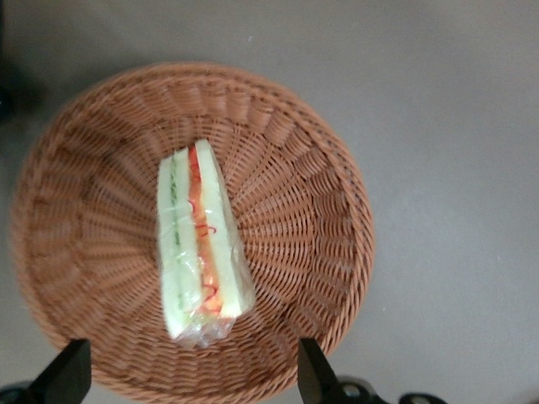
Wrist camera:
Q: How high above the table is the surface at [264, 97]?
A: Its height is 4.6 cm.
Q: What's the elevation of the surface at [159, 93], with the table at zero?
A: It's 4.5 cm up.
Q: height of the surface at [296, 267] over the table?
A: Its height is 1.6 cm.
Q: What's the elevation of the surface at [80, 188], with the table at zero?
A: It's 3.0 cm up.
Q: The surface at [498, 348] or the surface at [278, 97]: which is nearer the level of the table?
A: The surface at [498, 348] is lower.
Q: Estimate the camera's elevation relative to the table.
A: The camera is at 32.7 cm.
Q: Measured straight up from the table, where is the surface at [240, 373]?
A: Its height is 3.8 cm.
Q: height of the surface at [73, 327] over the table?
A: Its height is 5.2 cm.
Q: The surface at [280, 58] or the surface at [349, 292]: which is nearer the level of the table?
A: It's the surface at [280, 58].
